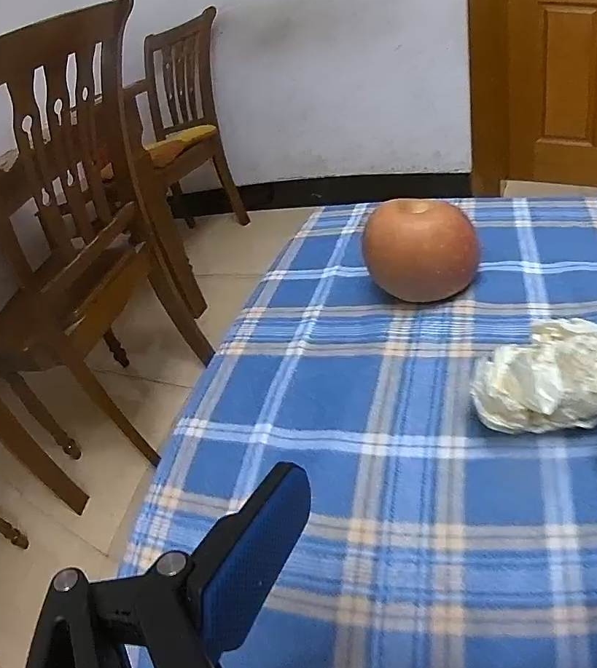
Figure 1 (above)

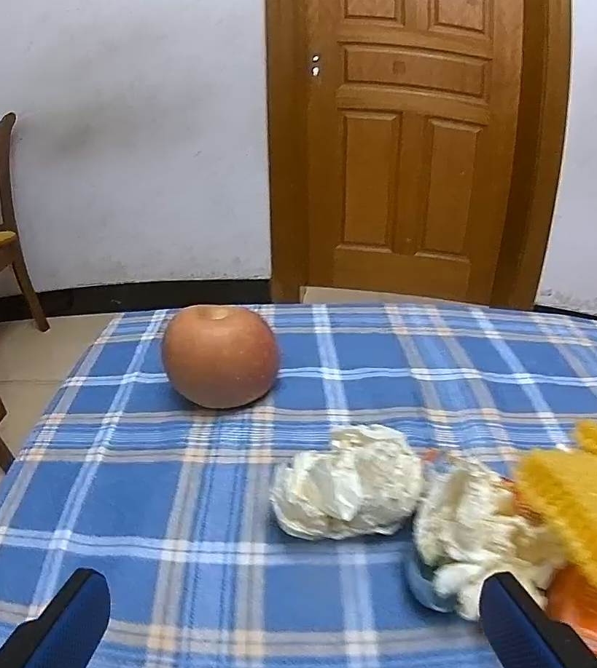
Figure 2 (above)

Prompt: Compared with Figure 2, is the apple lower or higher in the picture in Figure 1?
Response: Higher

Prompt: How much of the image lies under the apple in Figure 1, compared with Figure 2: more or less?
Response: More

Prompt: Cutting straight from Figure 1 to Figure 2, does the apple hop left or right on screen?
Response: Left

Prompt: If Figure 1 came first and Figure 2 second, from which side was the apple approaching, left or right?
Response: Right

